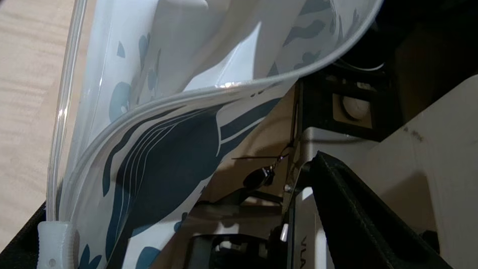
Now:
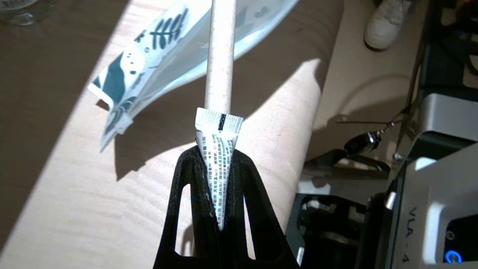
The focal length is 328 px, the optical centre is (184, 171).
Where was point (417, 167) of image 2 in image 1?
[303, 197]
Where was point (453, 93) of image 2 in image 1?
[326, 126]
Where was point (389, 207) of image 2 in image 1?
[283, 239]
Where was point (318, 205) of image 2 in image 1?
[229, 245]
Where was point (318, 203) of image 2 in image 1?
[230, 243]
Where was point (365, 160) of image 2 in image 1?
[268, 197]
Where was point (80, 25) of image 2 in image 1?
out of view
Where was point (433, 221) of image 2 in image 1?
[320, 249]
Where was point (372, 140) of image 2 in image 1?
[266, 174]
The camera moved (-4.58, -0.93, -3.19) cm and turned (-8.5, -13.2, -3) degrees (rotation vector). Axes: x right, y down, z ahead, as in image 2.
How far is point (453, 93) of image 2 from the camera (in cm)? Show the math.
In image 1: (326, 126)
Lens distortion: too large to triangulate
Depth ≈ 39.3 cm
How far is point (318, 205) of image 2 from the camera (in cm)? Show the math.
In image 1: (229, 245)
Lens distortion: small
With the camera's turn undone = (229, 245) rotated by (8.5, 13.2, 3) degrees = (305, 202)
Parallax in x = 305 - 318 = -13 px
Pixels from centre = 305 - 184 = 121 px
Depth = (focal length * move right - pixels from centre * move ahead) / parallax = (328 * (-4.58) - 121 * (-3.19)) / (-13) = (-1502.24 - (-385.99)) / (-13) = -1116.25 / (-13) = 85.9 cm
